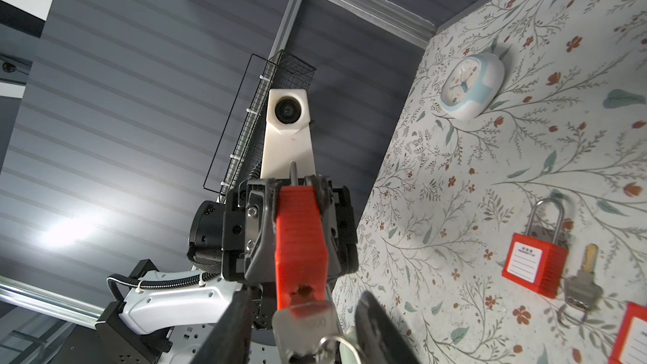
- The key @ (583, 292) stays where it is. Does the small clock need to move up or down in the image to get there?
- down
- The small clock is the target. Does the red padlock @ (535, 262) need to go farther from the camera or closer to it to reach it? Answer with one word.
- farther
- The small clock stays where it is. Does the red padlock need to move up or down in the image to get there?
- up
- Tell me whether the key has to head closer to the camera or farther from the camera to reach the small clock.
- farther
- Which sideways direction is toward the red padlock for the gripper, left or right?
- right
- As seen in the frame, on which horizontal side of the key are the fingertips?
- left
